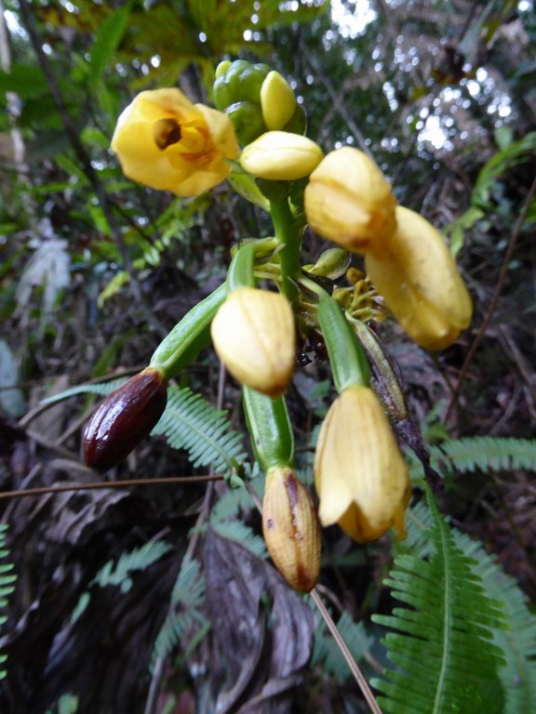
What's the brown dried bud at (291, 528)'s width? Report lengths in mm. I'd put it at 11 mm.
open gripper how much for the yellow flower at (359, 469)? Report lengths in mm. Best guess: 15 mm.
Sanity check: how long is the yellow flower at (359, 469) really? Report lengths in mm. I'd say 26 mm.
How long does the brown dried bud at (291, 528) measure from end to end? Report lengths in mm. Estimated 24 mm.
